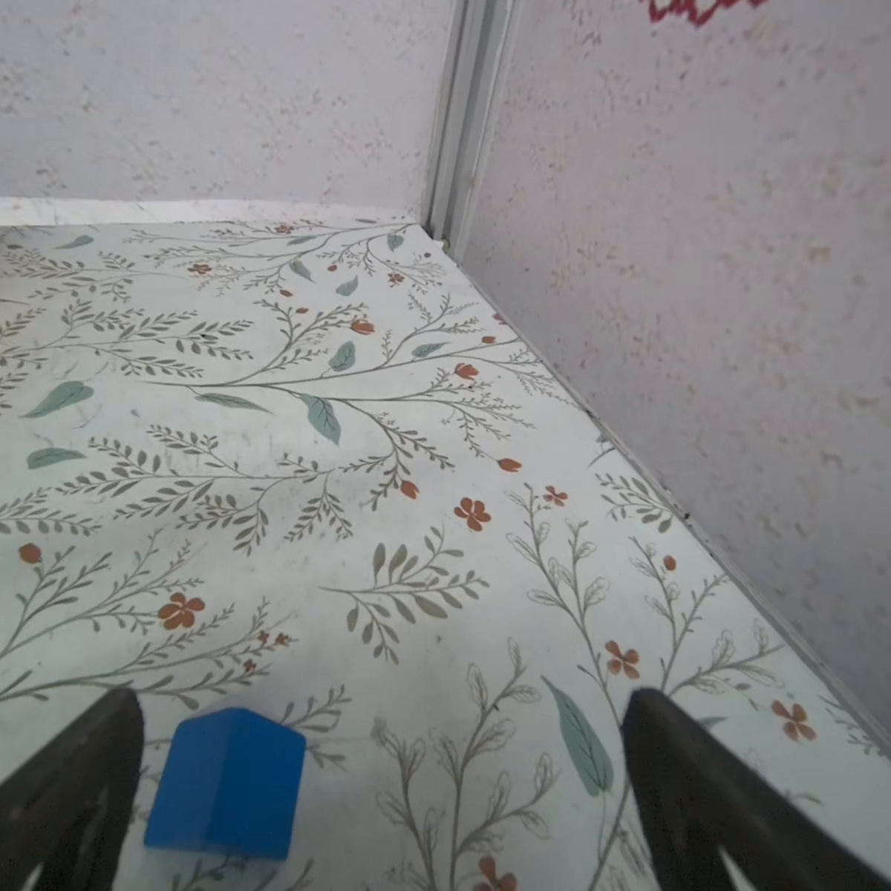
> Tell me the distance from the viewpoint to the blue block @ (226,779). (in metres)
0.135 metres.
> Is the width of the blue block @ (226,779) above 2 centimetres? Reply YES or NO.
YES.
